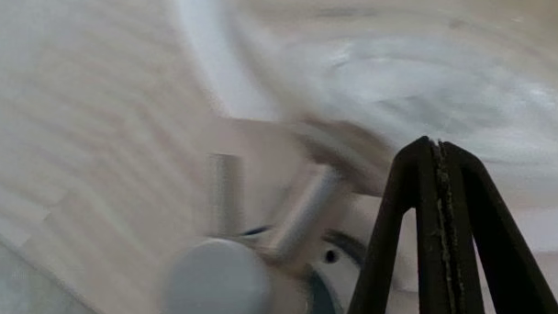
[INFO] point-to-point distance the tap located at <224, 295>–the surface at <37, 141>: 354 mm
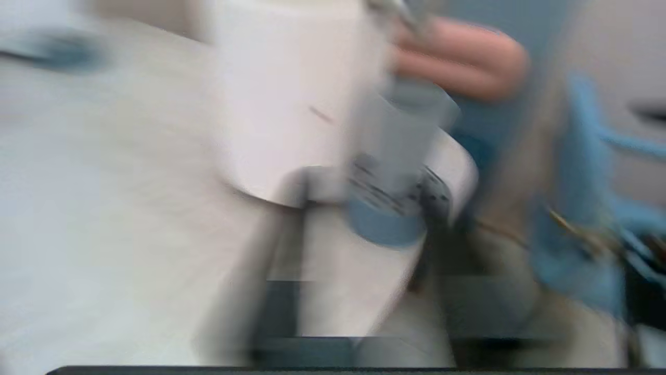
[INFO] point-to-point distance the surface at <53, 50>–the surface at <208, 101>: 413 mm
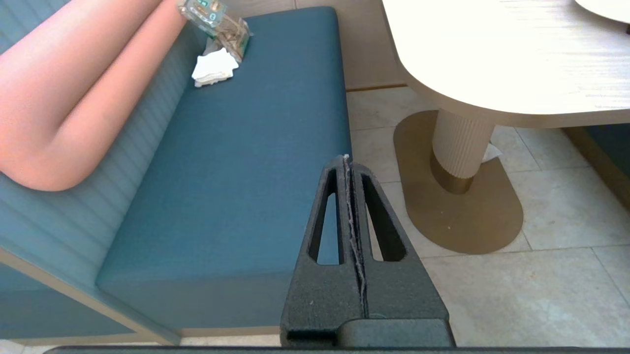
[INFO] point-to-point distance the bench seat located at <236, 162>–the surface at <552, 169>: 1160 mm
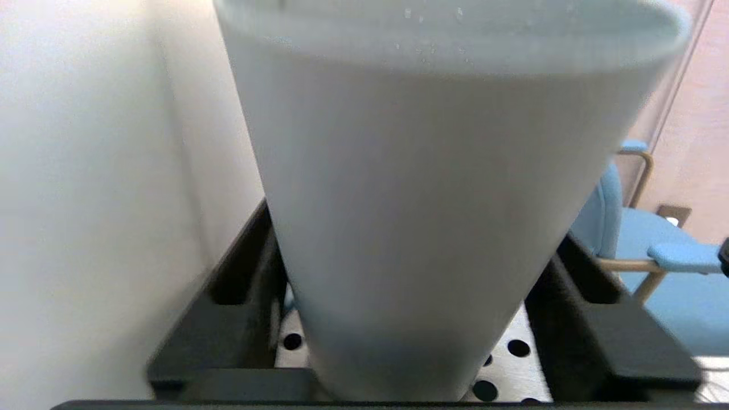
[INFO] point-to-point distance the surface at <147, 78>–the surface at <58, 152>: 24 mm
